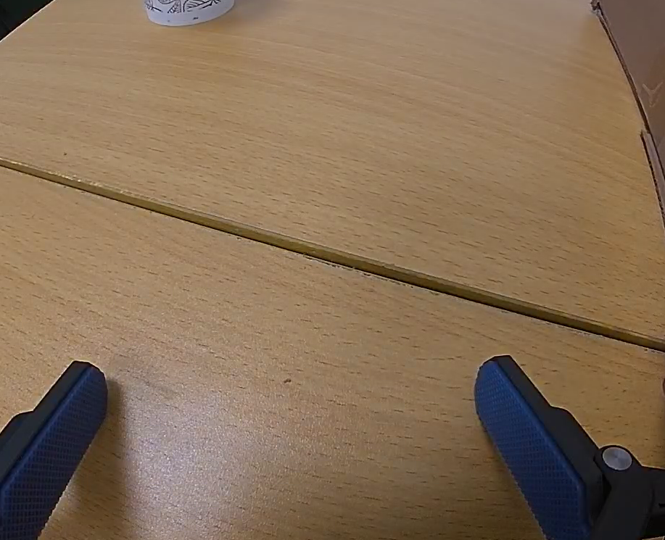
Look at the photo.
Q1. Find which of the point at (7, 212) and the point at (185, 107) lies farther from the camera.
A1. the point at (185, 107)

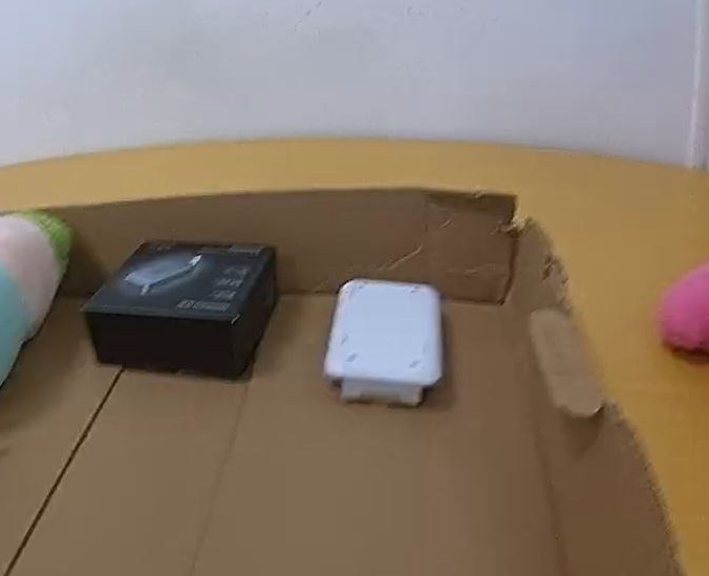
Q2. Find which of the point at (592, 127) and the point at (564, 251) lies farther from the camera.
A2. the point at (592, 127)

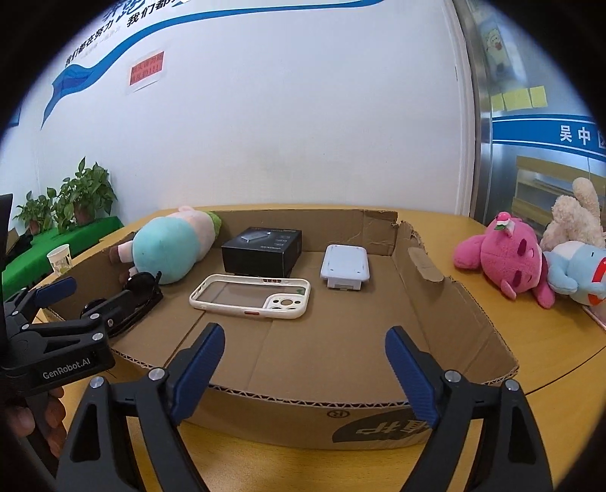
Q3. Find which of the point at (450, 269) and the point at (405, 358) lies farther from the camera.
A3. the point at (450, 269)

